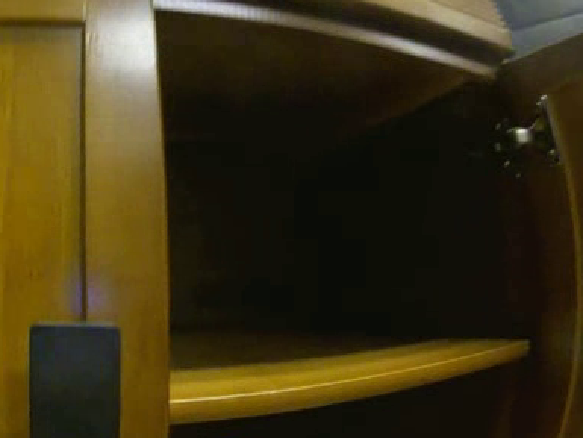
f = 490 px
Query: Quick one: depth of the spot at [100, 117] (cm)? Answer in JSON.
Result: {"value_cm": 17.9}
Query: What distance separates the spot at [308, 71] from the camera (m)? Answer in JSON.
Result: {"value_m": 0.334}
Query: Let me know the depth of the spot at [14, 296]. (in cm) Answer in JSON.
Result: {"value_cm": 15.3}
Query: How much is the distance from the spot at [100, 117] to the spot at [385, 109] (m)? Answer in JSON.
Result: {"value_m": 0.305}
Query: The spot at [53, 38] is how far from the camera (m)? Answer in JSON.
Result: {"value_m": 0.176}
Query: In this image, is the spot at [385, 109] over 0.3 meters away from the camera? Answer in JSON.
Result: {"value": true}
